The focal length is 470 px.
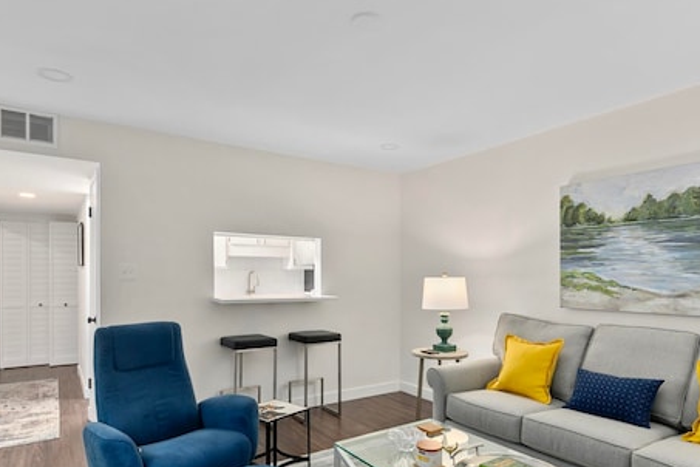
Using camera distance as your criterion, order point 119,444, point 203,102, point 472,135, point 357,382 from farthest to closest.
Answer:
point 357,382 > point 472,135 > point 203,102 > point 119,444

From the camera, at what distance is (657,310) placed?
298cm

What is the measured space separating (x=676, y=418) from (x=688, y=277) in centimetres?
87

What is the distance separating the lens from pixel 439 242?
475cm

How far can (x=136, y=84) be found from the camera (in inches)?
116

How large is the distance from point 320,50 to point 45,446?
3.47 meters

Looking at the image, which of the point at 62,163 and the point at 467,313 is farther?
the point at 467,313

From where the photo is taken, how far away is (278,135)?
156 inches

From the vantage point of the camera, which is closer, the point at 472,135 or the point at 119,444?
the point at 119,444

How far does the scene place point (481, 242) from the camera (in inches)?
170

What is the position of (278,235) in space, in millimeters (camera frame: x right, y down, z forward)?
(-670, 32, 4443)

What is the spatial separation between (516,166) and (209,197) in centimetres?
265

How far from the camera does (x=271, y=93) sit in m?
3.10

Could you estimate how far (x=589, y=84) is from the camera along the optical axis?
293 cm

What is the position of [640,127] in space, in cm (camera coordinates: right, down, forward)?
(196, -70, 322)

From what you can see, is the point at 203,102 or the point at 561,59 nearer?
the point at 561,59

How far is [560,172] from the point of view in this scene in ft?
12.1

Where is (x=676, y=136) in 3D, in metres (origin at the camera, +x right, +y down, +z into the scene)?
(2.08, -0.61, 3.03)

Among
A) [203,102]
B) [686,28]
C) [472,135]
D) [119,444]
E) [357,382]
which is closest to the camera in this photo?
[119,444]

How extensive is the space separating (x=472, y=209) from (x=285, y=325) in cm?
207

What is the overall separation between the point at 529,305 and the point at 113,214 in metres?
3.38

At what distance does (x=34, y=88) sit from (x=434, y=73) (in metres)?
2.46

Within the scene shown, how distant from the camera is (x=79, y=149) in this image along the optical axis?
11.6 ft
